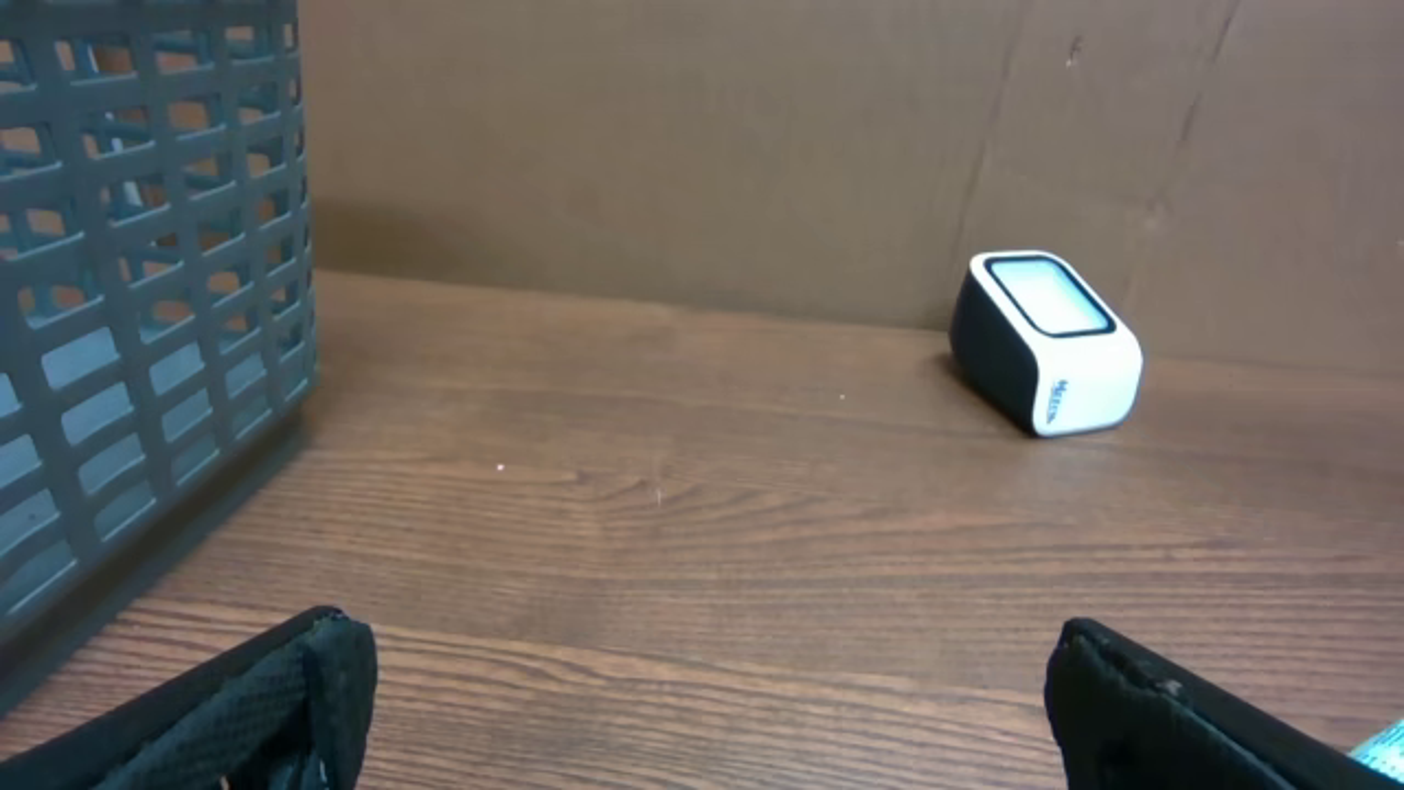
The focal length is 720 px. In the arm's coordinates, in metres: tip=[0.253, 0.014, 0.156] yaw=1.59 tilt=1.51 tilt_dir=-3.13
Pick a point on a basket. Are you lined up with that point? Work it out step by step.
Basket: at (159, 350)
Going straight down, the gripper lands: below the image
Offset right in the image ≈ -0.204 m
Offset up in the image ≈ 0.177 m
Image right, in the arm's axes = (cos(yaw), sin(yaw)) = (cos(1.59), sin(1.59)) = (-0.019, 1.000)
Image up, in the arm's axes = (-sin(yaw), cos(yaw)) = (-1.000, -0.019)
Move = offset right × image right + offset up × image up = -0.204 × (-0.019, 1.000) + 0.177 × (-1.000, -0.019) = (-0.173, -0.207) m
Goal = tip + move = (0.253, 0.014) + (-0.173, -0.207) = (0.080, -0.193) m
Length of the move = √((-0.173)² + (-0.207)²) = 0.270 m
Lined up (within 0.02 m)? 0.270 ≥ 0.02, so no
